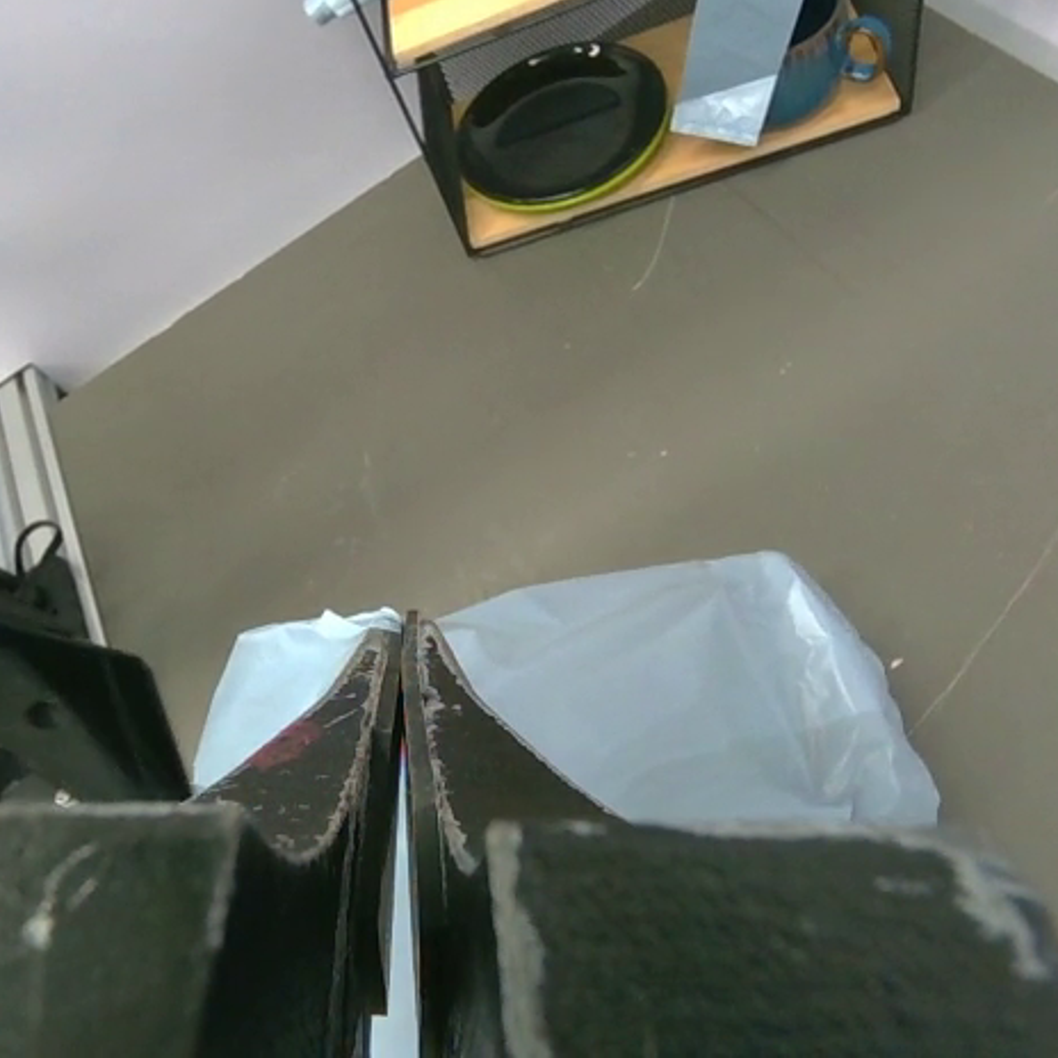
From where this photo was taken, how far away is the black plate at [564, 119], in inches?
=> 24.7 in.
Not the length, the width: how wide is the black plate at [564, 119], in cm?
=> 14.7 cm.
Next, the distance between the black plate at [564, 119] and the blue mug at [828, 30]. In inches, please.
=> 6.9 in.
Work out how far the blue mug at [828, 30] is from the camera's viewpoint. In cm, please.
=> 52.2 cm.
